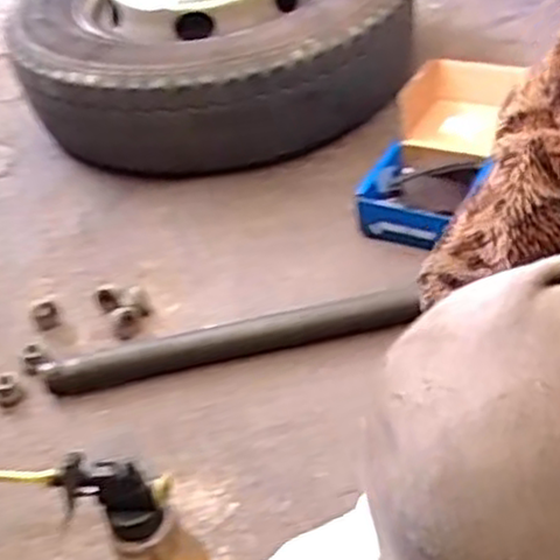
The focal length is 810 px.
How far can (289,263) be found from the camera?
95.6 centimetres

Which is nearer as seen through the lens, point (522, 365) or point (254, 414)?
point (522, 365)

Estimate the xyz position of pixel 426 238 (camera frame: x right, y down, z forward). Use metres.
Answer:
(0.164, -0.047, 0.907)

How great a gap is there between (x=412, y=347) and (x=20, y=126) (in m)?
1.15

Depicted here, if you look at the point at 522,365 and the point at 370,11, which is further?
the point at 370,11

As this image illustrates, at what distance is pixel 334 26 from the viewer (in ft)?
3.40

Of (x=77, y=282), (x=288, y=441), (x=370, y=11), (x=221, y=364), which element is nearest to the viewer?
(x=288, y=441)

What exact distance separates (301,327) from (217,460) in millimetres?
163

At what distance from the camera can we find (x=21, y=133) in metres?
1.26

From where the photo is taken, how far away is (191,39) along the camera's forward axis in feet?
3.52

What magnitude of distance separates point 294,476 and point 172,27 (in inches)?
25.85

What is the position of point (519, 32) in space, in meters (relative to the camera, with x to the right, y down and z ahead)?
(0.404, -0.418, 1.348)

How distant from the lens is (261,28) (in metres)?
1.06

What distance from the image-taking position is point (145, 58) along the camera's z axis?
3.357ft

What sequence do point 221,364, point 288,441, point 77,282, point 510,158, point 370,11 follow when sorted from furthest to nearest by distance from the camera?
point 370,11, point 77,282, point 221,364, point 288,441, point 510,158

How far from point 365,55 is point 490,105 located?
177 millimetres

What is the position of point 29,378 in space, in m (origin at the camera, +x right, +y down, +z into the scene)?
(-0.257, 0.101, 0.840)

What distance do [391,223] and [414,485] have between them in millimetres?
712

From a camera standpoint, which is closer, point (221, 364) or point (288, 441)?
point (288, 441)

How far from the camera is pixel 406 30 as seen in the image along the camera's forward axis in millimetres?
1126

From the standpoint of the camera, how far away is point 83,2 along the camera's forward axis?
1228 mm

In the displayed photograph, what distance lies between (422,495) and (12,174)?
1057mm

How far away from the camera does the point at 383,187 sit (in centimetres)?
96.8
